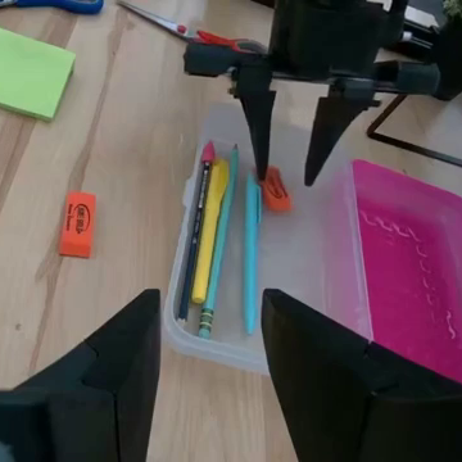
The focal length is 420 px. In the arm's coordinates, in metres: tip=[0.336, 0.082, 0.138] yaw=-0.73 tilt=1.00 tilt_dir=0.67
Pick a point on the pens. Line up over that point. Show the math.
Pens: at (221, 238)
Spot straight below the gripper: (118, 419)
Error right in the image: about 0.067 m
Error up in the image: about 0.128 m
Image right, in the arm's axes = (cos(yaw), sin(yaw)) = (cos(-0.73), sin(-0.73)) = (0.745, -0.667)
Image up, in the arm's axes = (-sin(yaw), cos(yaw)) = (0.667, 0.745)
Move = error right * image right + error up * image up = 0.067 * (0.745, -0.667) + 0.128 * (0.667, 0.745) = (0.135, 0.051) m
Goal = tip + move = (0.336, 0.082) + (0.135, 0.051) = (0.471, 0.133) m
Distance to move = sqrt(0.135^2 + 0.051^2) = 0.144 m
Already lined up (within 0.02 m)? 0.144 >= 0.02, so no
